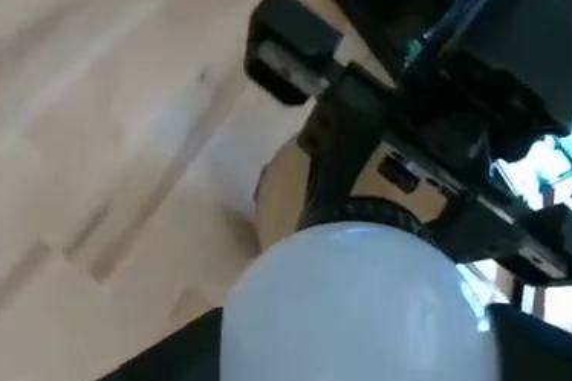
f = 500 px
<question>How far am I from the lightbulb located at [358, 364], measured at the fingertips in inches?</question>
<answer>1 in.</answer>
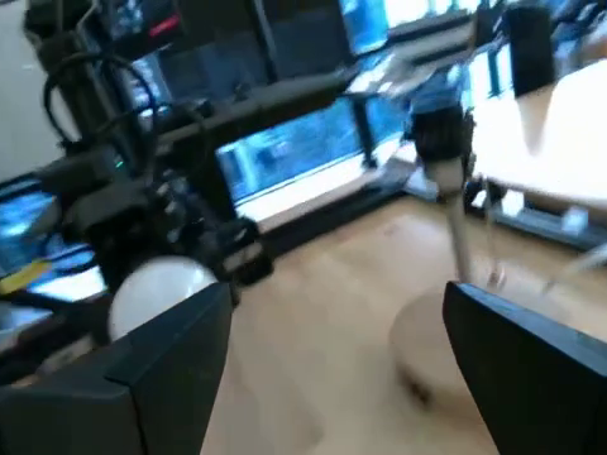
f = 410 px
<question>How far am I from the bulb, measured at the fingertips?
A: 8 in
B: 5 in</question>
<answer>B</answer>
